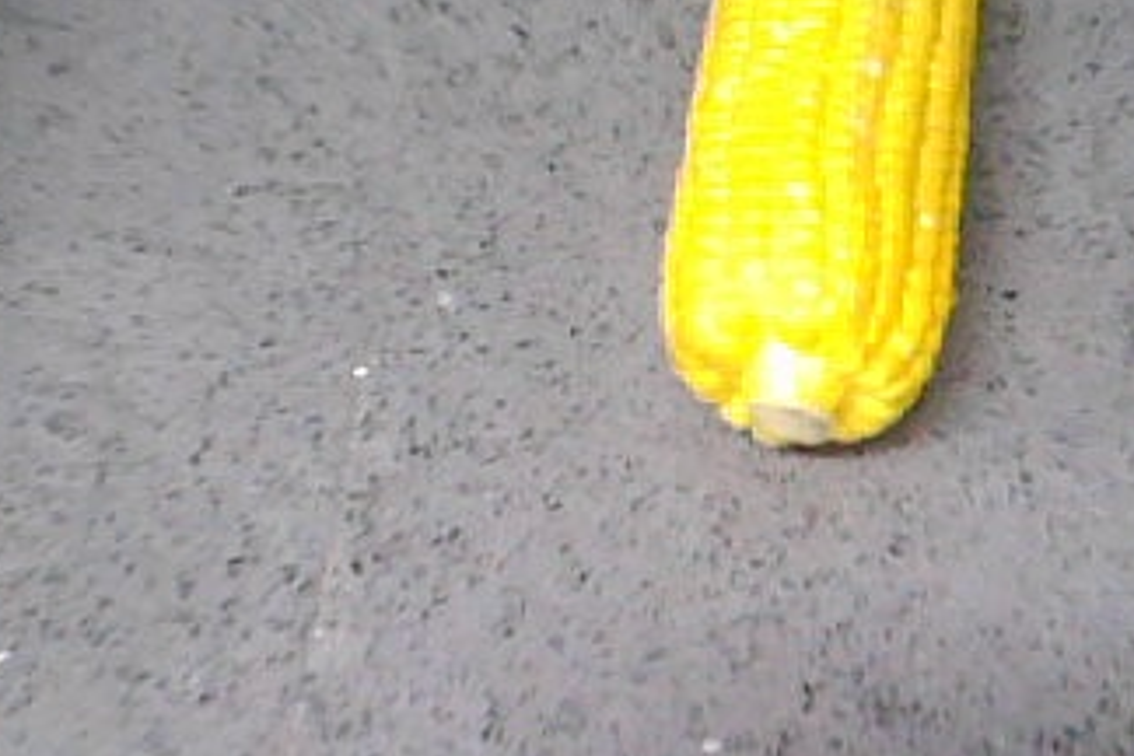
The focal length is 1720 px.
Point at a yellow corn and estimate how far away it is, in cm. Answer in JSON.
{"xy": [817, 194], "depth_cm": 28.3}
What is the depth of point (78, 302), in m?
0.34
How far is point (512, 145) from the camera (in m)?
0.34
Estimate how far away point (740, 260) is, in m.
0.28
